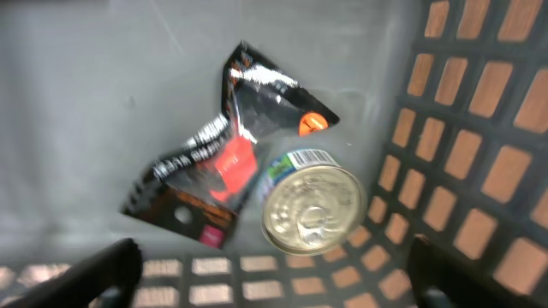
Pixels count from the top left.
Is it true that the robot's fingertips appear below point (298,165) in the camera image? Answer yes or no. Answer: Yes.
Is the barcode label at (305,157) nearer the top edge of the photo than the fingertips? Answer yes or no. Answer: Yes.
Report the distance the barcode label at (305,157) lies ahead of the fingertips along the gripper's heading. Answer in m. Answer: Roughly 0.101 m.
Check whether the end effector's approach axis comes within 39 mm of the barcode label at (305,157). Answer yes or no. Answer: Yes.
